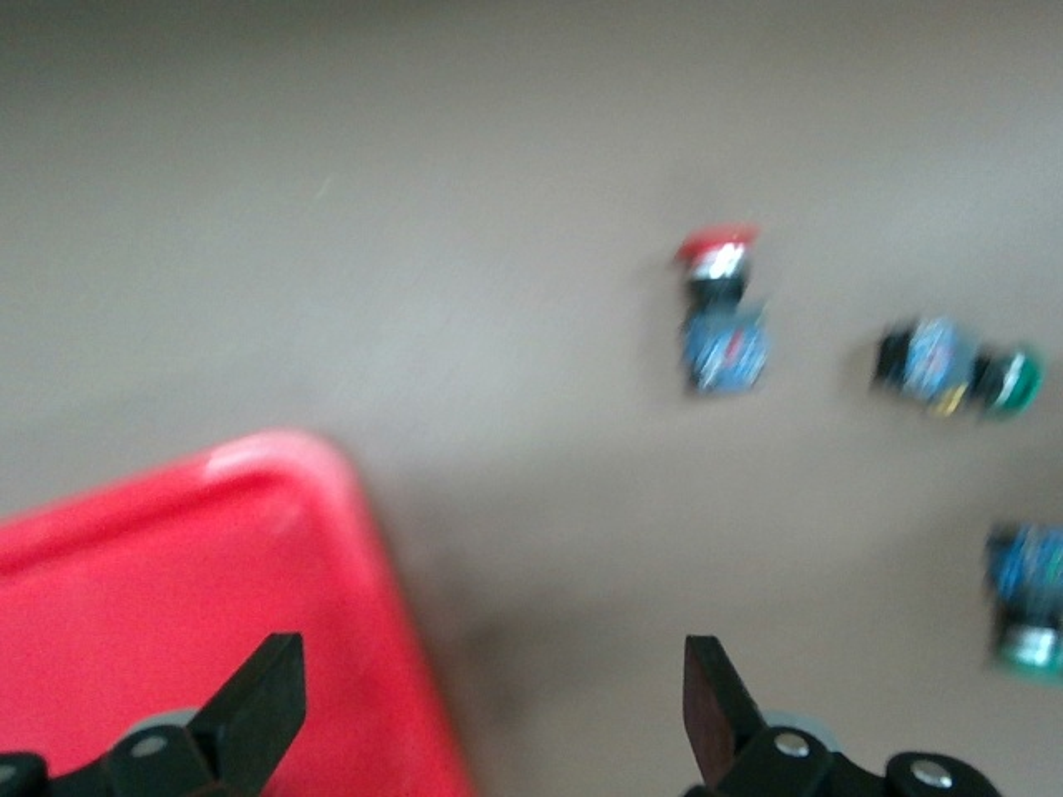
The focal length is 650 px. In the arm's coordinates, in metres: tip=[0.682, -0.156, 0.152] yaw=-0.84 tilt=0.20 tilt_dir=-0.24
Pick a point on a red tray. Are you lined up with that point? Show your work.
Red tray: at (145, 585)
Where the gripper would land: (465, 539)
Gap right in the picture ≈ -0.147 m
Gap up in the picture ≈ -0.014 m
Picture right, in the arm's axes = (cos(yaw), sin(yaw)) = (cos(-0.84), sin(-0.84)) = (0.667, -0.745)
Picture up, in the arm's axes = (-sin(yaw), cos(yaw)) = (0.745, 0.667)
Move = gap right × picture right + gap up × picture up = -0.147 × (0.667, -0.745) + (-0.014) × (0.745, 0.667) = (-0.108, 0.100) m
Goal = tip + move = (0.682, -0.156) + (-0.108, 0.100) = (0.574, -0.056) m
Distance to move = √((-0.108)² + 0.100²) = 0.147 m
Lined up (within 0.02 m)? 0.147 ≥ 0.02, so no
